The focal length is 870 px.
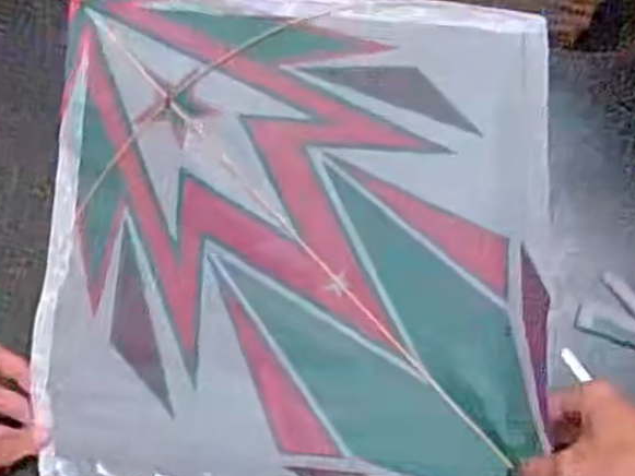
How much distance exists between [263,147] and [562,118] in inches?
16.71

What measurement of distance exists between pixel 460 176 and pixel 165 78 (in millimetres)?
212

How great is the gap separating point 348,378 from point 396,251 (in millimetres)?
94

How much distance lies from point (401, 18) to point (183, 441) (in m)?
0.325

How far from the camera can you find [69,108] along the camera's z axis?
1.871 feet

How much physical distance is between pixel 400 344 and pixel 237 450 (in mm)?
133

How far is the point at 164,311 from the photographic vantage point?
0.591 m

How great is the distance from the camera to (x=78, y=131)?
1.873 feet

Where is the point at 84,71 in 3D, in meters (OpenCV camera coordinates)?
(-0.153, -0.109, 0.567)

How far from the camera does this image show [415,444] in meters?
0.591

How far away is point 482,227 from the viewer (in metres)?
0.599

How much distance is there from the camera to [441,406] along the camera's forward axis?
59.2 centimetres

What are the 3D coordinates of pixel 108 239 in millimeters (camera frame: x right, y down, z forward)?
(-140, 1, 581)

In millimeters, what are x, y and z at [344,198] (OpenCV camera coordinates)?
(19, -28, 603)

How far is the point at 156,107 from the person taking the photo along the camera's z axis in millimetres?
576

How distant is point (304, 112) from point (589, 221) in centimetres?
42.9

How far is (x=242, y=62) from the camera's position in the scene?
1.906 feet

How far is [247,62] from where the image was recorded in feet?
1.909
